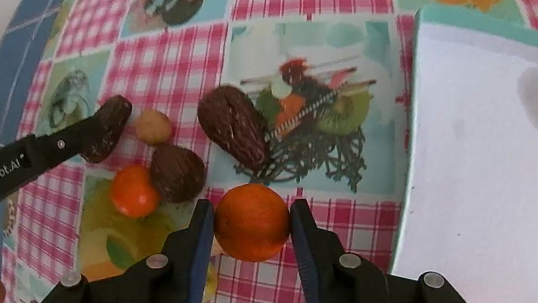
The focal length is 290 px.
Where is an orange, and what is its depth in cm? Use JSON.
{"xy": [251, 222], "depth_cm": 11.3}
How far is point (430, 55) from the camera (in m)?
0.15
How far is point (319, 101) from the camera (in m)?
0.17
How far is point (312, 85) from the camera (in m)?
0.18
